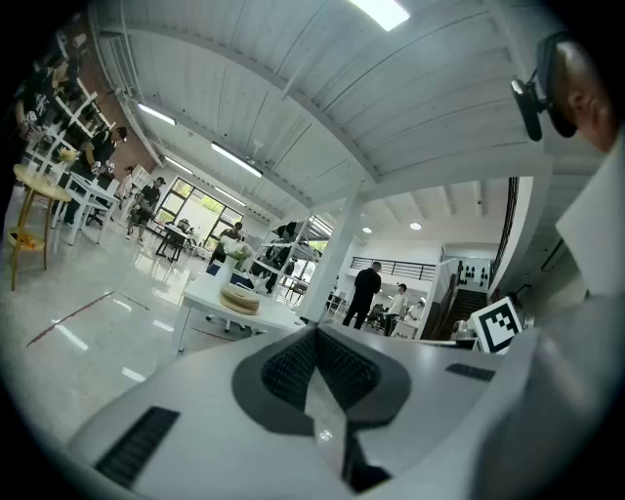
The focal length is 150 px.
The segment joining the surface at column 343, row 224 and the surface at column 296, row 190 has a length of 1.83 metres.
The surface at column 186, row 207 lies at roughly 3.93 metres from the camera.
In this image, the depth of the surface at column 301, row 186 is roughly 3.14 metres.
